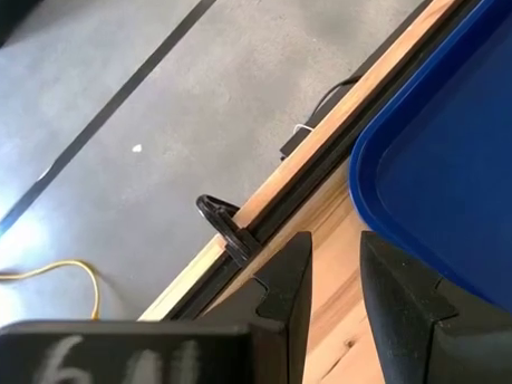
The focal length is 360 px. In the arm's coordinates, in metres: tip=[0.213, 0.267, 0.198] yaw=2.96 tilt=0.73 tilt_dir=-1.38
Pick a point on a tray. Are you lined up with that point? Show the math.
Tray: pixel (472, 192)
Spot straight below the gripper: (399, 285)
Gap right in the image ≈ 0.064 m
Gap up in the image ≈ 0.072 m
Image right, in the arm's axes = (cos(yaw), sin(yaw)) = (cos(2.96), sin(2.96)) = (-0.984, 0.181)
Image up, in the arm's axes = (-sin(yaw), cos(yaw)) = (-0.181, -0.984)
Move = gap right · image right + gap up · image up = 0.064 · (-0.984, 0.181) + 0.072 · (-0.181, -0.984) = (-0.076, -0.059) m
Goal = tip + move = (0.213, 0.267) + (-0.076, -0.059) = (0.137, 0.208) m
Distance to move = √((-0.076)² + (-0.059)²) = 0.096 m
Lined up (within 0.02 m)? 0.096 ≥ 0.02, so no
